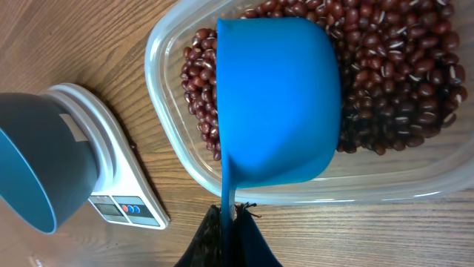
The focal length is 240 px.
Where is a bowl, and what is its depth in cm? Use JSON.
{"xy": [428, 170], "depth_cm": 9.8}
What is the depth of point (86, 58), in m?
0.277
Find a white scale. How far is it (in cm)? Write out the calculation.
Position in the image: (122, 199)
Edge pixels: (62, 84), (138, 226)
Apparent size = √((138 − 62)² + (226 − 84)²) = 161 px
Real size ≈ 21.6 cm
Distance = focal length × real size ÷ apparent size = 240 × 21.6 ÷ 161 = 32.2 cm
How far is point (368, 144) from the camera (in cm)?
12.5
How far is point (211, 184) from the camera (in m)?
0.153
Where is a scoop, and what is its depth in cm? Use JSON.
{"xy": [278, 92], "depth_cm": 8.8}
